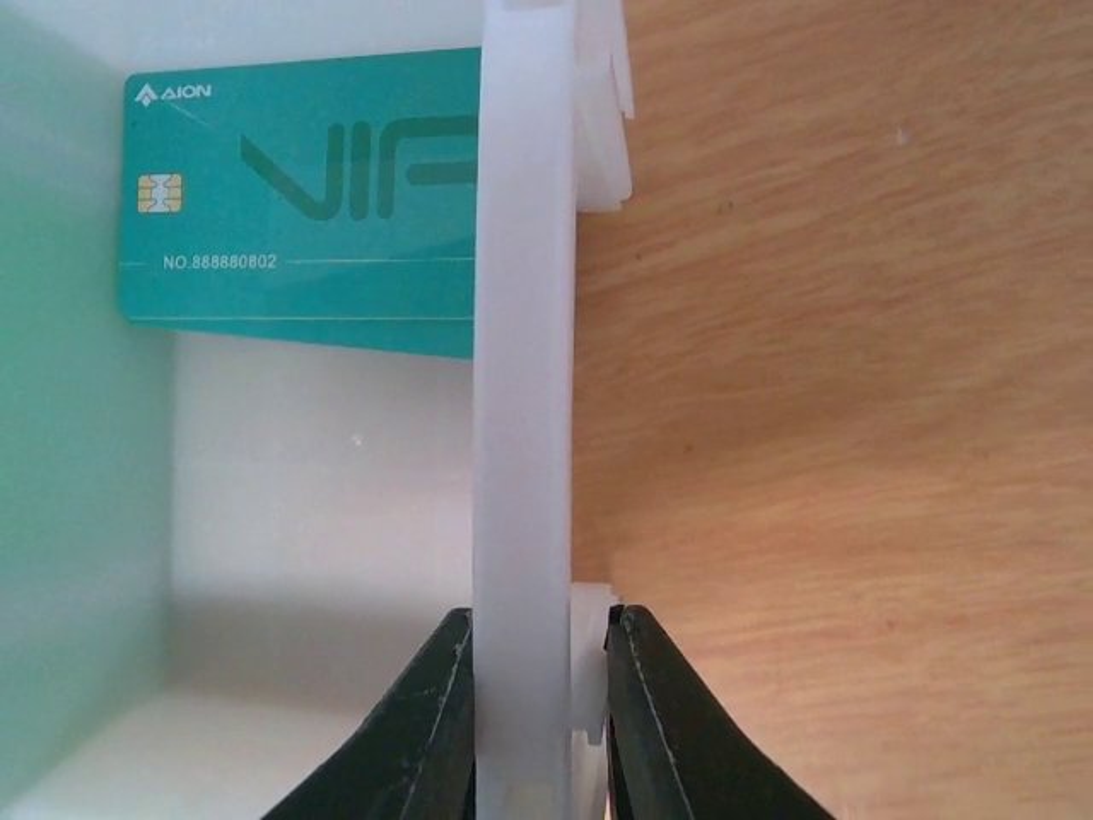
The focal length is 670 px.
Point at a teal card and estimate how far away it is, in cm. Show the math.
Location: (298, 195)
Edge pixels: (294, 338), (302, 61)
Size in the image = sqrt((302 - 294)**2 + (338 - 61)**2) = 277 px
Actual size ~ 5.3 cm
Distance from the camera = focal length * actual size / size in the image = 670 * 5.3 / 277 = 12.8 cm
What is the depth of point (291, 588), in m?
0.151
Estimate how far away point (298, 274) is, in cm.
13.0
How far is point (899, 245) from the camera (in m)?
0.134
